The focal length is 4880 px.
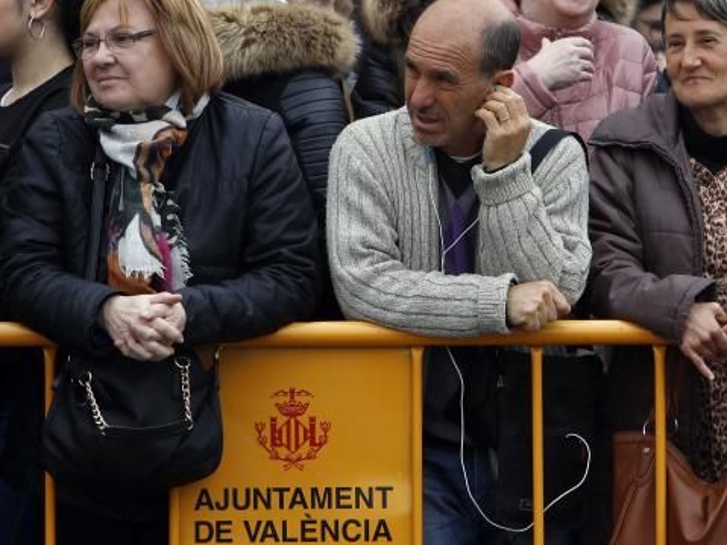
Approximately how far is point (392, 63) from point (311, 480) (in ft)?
6.68

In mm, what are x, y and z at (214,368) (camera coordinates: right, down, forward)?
(-350, 225, 11490)

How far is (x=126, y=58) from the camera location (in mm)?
11524

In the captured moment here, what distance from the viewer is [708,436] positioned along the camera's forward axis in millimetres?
11721

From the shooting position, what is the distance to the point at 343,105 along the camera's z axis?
12.6 metres

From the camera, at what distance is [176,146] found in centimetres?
1152

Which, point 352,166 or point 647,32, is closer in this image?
point 352,166

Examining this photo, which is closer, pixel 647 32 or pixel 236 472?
pixel 236 472

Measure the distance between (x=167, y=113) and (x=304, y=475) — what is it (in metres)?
0.92

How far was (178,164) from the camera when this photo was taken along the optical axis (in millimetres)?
11540

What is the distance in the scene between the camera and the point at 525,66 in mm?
12557

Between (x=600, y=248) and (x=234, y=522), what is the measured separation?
110 centimetres

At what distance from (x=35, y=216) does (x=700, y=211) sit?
1599mm

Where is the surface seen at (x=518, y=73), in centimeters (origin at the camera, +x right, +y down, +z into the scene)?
(40, -51, 1255)

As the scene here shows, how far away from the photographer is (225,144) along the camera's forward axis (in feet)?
38.0

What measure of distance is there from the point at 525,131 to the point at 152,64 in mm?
927

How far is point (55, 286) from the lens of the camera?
36.9ft

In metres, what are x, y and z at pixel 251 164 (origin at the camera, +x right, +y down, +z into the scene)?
(-0.27, -0.26, 11.56)

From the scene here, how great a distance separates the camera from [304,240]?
11.5 m

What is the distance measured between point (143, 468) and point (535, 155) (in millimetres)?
1213
